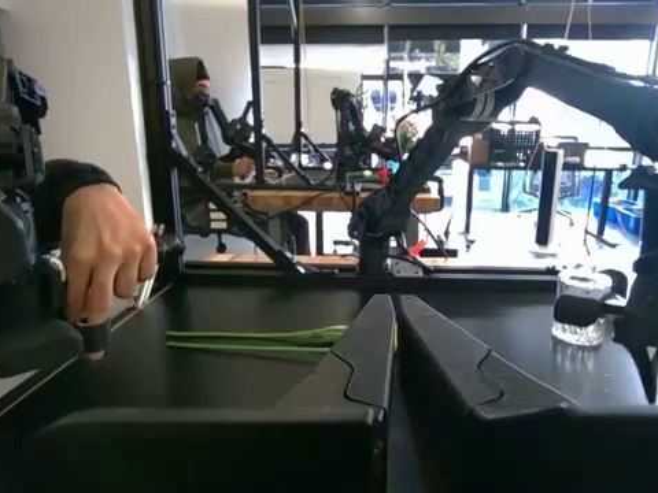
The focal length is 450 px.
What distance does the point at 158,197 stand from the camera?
76.4 cm

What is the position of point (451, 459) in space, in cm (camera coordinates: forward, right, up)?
(6.6, 1.9, -3.2)

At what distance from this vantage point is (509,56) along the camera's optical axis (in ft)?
1.51

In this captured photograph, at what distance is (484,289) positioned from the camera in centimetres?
74.8

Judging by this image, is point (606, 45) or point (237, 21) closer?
point (237, 21)

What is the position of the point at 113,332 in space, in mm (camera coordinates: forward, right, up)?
(632, -295, -117)

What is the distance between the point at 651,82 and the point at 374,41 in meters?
3.71

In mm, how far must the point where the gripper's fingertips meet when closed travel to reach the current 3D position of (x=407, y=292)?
663

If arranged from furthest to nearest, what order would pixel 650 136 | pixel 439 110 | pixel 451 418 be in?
pixel 439 110 > pixel 650 136 > pixel 451 418

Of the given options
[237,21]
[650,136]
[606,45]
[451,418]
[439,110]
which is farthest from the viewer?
[606,45]

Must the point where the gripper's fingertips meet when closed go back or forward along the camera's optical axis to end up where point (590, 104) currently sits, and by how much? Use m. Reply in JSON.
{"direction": "forward", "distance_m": 0.288}

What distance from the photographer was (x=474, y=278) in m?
0.75

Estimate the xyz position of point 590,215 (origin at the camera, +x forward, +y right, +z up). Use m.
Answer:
(3.456, 2.129, 0.251)

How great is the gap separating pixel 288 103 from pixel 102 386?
267.0 centimetres

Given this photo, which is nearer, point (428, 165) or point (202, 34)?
point (428, 165)

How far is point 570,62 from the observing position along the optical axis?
413 millimetres

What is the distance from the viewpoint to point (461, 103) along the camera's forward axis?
1.712 feet

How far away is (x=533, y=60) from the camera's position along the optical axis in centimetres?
44.1

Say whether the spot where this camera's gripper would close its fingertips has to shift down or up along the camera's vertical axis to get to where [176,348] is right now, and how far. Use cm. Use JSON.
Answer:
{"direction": "down", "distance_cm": 11.2}

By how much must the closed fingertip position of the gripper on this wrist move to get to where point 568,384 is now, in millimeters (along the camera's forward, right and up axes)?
(357, 242, -133)

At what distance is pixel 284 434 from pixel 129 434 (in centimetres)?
1.2

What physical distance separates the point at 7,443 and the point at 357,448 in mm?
500

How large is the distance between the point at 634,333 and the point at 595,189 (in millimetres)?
3641

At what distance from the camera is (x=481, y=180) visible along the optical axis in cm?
347.7

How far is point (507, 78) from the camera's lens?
46.7 cm

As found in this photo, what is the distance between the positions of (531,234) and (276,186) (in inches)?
95.00

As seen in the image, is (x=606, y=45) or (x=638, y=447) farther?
(x=606, y=45)
